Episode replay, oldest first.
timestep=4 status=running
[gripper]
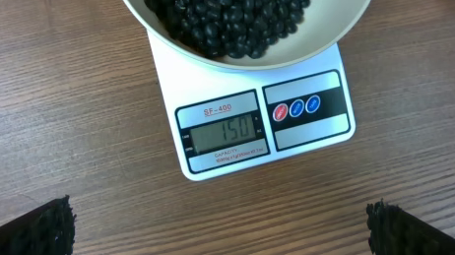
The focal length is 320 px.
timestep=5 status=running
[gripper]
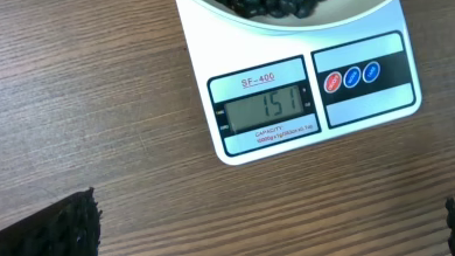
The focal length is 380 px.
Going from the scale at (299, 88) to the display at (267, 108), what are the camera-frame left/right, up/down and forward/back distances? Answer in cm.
2.2cm to the left, 1.4cm down, 0.1cm back
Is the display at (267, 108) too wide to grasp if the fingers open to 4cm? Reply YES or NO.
NO
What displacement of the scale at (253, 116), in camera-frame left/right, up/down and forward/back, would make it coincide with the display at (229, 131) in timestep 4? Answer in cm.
1.9cm to the left, 1.2cm down, 0.2cm back
